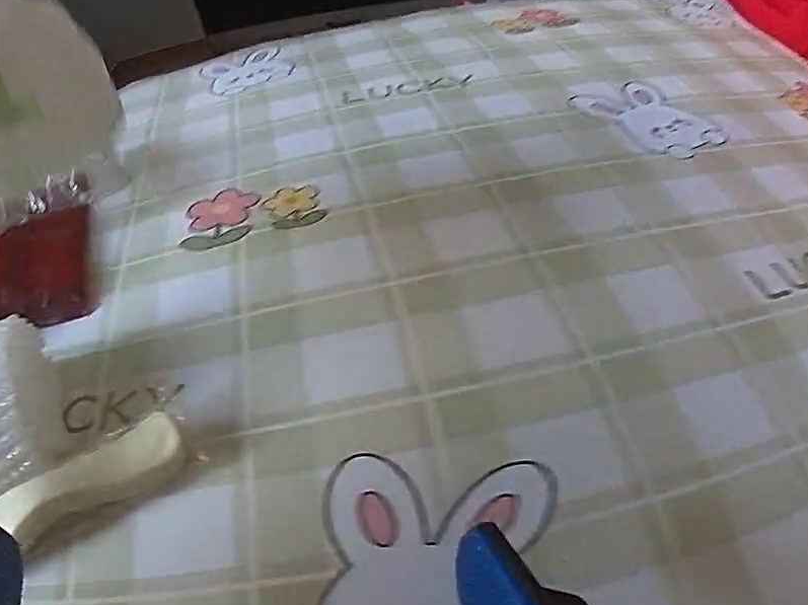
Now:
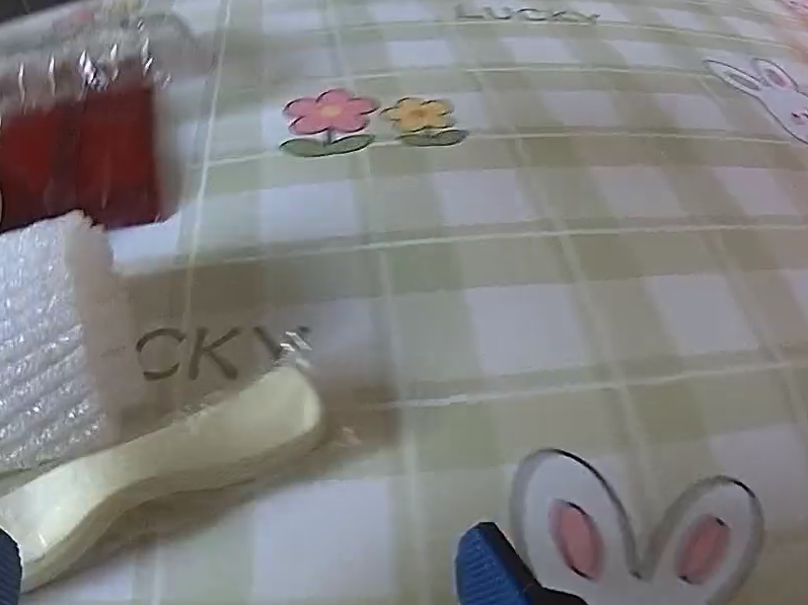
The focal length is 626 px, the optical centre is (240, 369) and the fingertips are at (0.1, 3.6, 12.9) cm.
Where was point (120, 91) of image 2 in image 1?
[58, 211]
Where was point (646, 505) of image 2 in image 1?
[440, 488]
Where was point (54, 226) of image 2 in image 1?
out of view
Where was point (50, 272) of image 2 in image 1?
out of view
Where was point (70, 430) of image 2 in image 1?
[9, 467]
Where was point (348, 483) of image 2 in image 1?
[202, 491]
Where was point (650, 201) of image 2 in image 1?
[481, 241]
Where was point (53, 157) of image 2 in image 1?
[6, 270]
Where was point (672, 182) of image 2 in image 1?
[507, 221]
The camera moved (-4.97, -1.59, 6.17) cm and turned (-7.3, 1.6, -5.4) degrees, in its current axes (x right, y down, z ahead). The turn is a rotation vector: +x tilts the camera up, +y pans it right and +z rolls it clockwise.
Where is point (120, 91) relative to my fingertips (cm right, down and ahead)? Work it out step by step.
Match in image 1: (58, 211)
Lens distortion: noticeable, but triangulation still works here
Without the rotation = (58, 211) rotated by (7.3, -1.6, 5.4) degrees = (51, 103)
Disparity in x = 51 − 120 = -69 px
Pixels from centre = 51 − 240 = -189 px
Depth = (focal length × move right − pixels from centre × move ahead) ÷ disparity = (626 × (-4.97) − (-189) × 6.17) ÷ (-69) = (-3111.22 − (-1166.13)) ÷ (-69) = -1945.09 ÷ (-69) = 28.2 cm
Right of the camera ≈ -5.9 cm
Down from the camera ≈ -13.6 cm
From the fingertips = (right, down, depth) − fingertips = (-5.9, -13.6, 28.2) − (0.1, 3.6, 12.9) = (-6.0, -17.2, 15.3) cm
Between the fingers? no
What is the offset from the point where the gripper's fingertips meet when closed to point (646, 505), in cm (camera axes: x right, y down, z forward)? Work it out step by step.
Match in image 1: (440, 488)
Lens distortion: too large to triangulate
Depth by eye ≈ 13.5 cm
Right of the camera ≈ 10.5 cm
Down from the camera ≈ 3.5 cm
From the fingertips = (right, down, depth) − fingertips = (10.5, 3.5, 13.5) − (0.1, 3.6, 12.9) = (10.4, -0.1, 0.6) cm
Between the fingers? no
